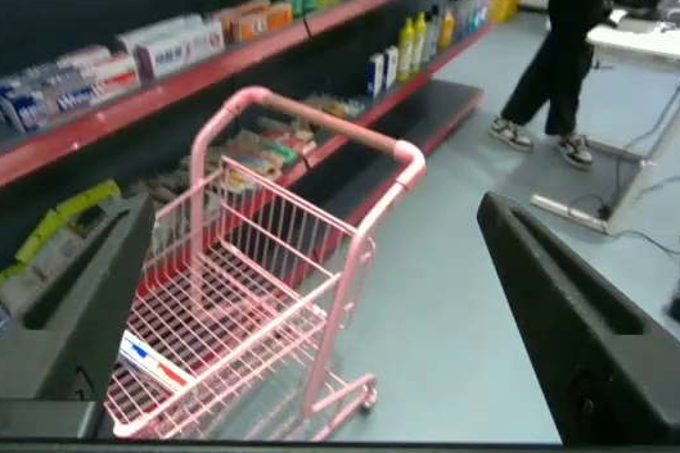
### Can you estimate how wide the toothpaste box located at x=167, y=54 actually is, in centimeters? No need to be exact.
Best guess: 6 cm.

